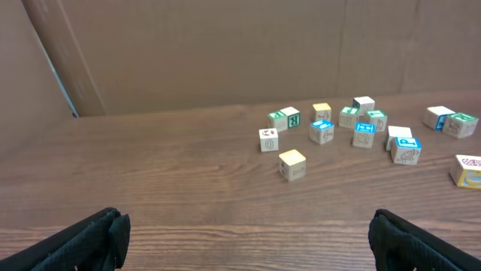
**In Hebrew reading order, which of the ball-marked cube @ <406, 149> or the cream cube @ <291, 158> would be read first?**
The ball-marked cube.

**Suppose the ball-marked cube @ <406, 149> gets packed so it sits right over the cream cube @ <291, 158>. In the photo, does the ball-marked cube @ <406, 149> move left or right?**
Left.

